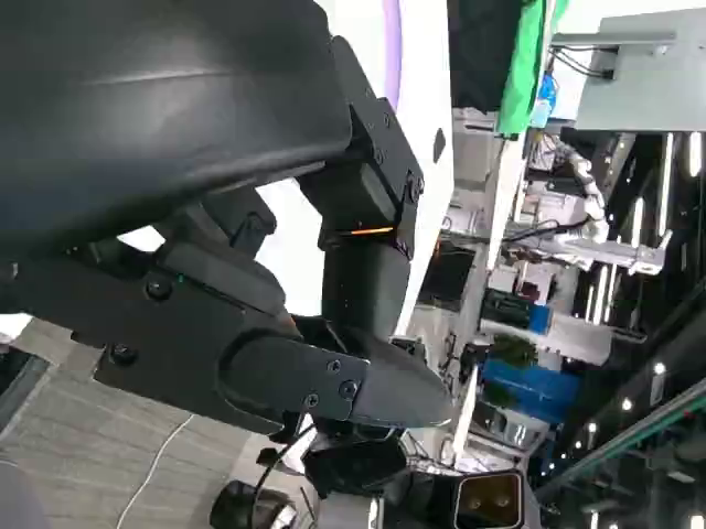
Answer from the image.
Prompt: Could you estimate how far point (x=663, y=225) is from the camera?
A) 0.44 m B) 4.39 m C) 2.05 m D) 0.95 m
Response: B

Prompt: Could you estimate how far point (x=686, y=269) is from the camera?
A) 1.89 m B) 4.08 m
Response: B

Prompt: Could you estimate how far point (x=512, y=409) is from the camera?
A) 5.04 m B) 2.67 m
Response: A

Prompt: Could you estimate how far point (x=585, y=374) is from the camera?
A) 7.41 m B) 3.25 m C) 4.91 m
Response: C

